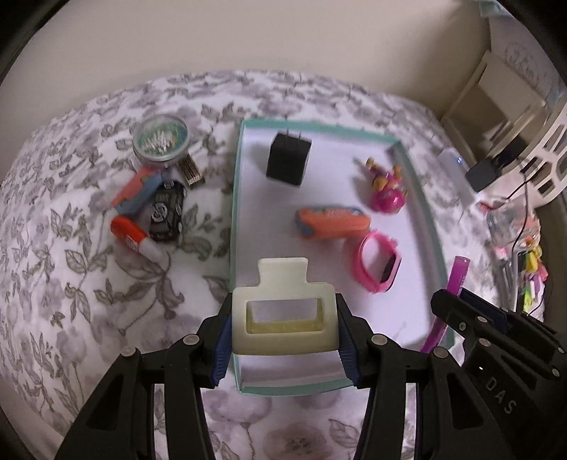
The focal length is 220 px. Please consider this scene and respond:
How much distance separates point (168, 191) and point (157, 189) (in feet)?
0.081

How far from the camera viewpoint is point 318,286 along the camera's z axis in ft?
0.345

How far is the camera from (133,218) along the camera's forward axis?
0.207 metres

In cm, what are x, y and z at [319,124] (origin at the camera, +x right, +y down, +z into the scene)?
(4.8, -15.7, 25.3)

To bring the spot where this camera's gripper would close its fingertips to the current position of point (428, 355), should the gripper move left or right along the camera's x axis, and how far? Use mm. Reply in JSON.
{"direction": "right", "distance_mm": 58}

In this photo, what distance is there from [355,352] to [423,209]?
0.788ft

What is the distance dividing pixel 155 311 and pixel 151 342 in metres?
0.032

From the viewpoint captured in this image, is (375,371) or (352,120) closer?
(375,371)

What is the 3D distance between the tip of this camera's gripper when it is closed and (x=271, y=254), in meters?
0.085

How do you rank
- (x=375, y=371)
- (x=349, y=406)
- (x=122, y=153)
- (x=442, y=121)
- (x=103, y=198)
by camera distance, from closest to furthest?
1. (x=375, y=371)
2. (x=349, y=406)
3. (x=103, y=198)
4. (x=122, y=153)
5. (x=442, y=121)

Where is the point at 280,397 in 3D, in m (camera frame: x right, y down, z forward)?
(-0.002, 0.142, 0.164)

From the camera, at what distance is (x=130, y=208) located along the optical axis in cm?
19.5

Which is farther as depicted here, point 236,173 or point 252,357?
point 236,173

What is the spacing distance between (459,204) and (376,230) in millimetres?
223

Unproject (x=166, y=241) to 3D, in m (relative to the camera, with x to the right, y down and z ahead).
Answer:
(-0.121, -0.002, 0.204)

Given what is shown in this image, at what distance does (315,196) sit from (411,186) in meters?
0.143

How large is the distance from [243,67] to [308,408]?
1.860ft

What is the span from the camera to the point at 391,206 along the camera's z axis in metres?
0.215

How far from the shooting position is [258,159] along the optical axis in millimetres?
252

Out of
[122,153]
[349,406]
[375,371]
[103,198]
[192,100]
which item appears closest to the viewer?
[375,371]

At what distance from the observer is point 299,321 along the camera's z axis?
0.341 ft

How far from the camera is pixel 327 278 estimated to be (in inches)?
8.22

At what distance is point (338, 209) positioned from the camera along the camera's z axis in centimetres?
21.7

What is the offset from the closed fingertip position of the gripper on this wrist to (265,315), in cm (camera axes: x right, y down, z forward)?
(-1.5, 3.1, 5.9)

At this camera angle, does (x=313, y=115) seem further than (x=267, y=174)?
Yes

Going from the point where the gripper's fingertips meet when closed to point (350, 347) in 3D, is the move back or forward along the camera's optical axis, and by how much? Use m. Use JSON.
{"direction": "back", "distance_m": 0.053}

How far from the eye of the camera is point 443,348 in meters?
0.062
